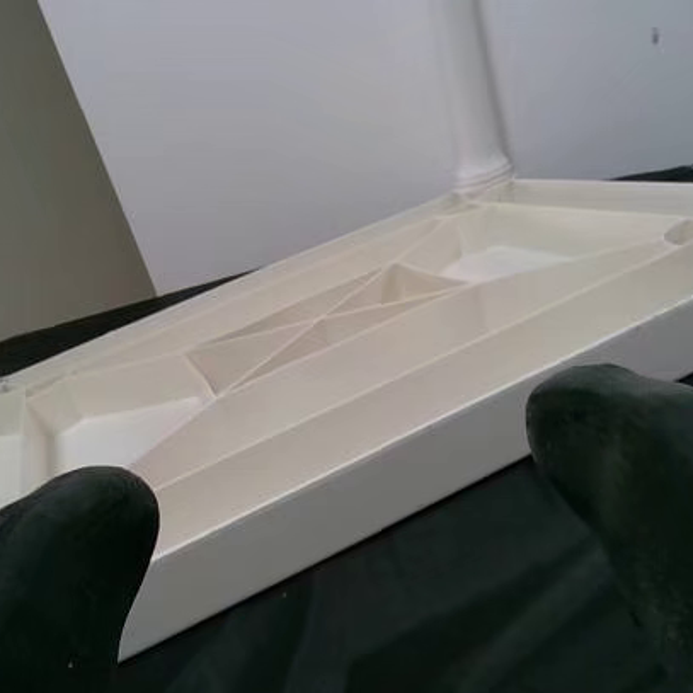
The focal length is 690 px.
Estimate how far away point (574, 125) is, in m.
0.573
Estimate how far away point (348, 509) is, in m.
0.228
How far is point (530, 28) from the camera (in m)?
0.554
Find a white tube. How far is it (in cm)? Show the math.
Pixel: (482, 162)
Endpoints: (446, 97), (493, 91)
Span in pixels = sqrt((493 - 446)^2 + (97 - 91)^2) = 47 px
True span: about 3.8 cm
Distance from the camera = focal length * true span / span in pixels = 690 * 3.8 / 47 = 55.8 cm
